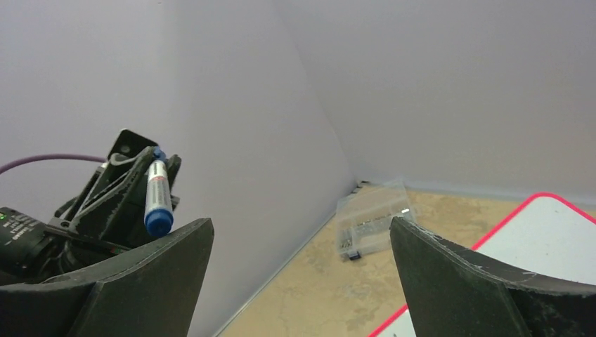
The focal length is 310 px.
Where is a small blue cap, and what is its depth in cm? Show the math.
Location: (160, 217)
Endpoints: (145, 222), (172, 222)
Size in the image = 172 − 145 = 27 px
Actual size ≈ 1.1 cm
Depth = focal length × actual size ÷ size in the image = 310 × 1.1 ÷ 27 = 12.6 cm
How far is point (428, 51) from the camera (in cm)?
62.2
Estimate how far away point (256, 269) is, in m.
0.841
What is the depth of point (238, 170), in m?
0.797
